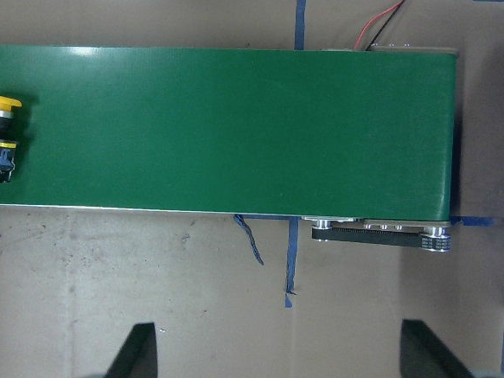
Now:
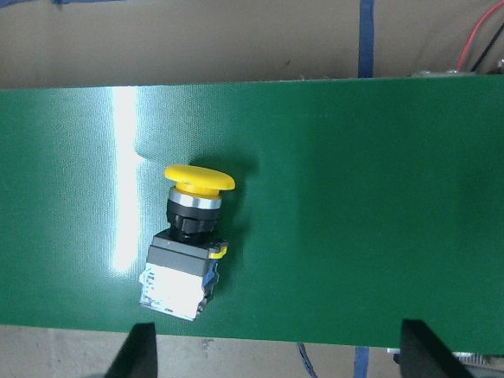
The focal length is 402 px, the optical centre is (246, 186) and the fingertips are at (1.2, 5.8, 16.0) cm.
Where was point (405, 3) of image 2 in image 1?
[324, 10]
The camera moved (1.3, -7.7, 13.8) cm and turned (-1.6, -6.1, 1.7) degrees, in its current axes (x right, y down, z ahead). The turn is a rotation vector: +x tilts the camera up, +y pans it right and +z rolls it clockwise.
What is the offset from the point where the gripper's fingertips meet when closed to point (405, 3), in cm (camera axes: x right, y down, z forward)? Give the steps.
Same point in image 1: (324, 10)
Lens distortion: small
Corrected for the turn = (324, 10) rotated by (1.6, 6.1, -1.7) degrees = (365, -11)
Parallax in x = 365 − 405 = -40 px
Pixels from centre = 365 − 246 = 119 px
Depth = (focal length × move right − pixels from centre × move ahead) ÷ parallax = (402 × 1.3 − 119 × 13.8) ÷ (-40) = (522.6 − 1642.2) ÷ (-40) = -1119.6 ÷ (-40) = 28.0 cm
Right of the camera = (x − centre x) × depth ÷ focal length = (405 − 246) × 28.0 ÷ 402 = 11.1 cm
Down from the camera = (y − centre y) × depth ÷ focal length = (3 − 186) × 28.0 ÷ 402 = -12.7 cm
From the fingertips = (right, down, depth) − fingertips = (11.1, -12.7, 28.0) − (1.2, 5.8, 16.0) = (9.9, -18.5, 12.0) cm
Would the fingertips close on that exact spot? no
